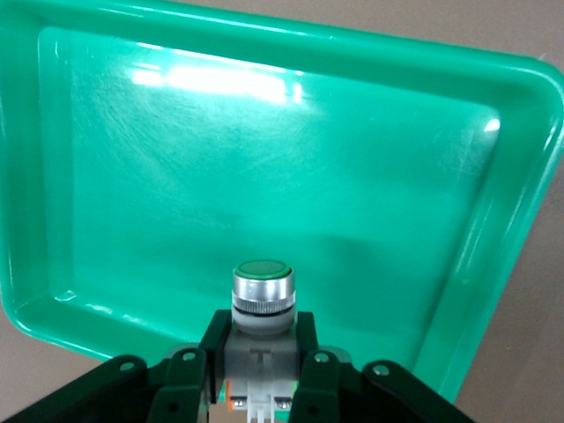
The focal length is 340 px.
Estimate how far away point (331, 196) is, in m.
0.216
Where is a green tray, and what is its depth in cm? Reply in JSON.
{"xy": [185, 143], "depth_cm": 22.6}
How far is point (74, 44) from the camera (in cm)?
22.2
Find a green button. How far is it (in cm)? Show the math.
Location: (257, 269)
Endpoints: (235, 270), (291, 270)
Apparent size = 291 - 235 = 56 px
True size: about 2.4 cm
Depth = focal length * true size / apparent size = 340 * 2.4 / 56 = 14.6 cm
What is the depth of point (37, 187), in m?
0.255
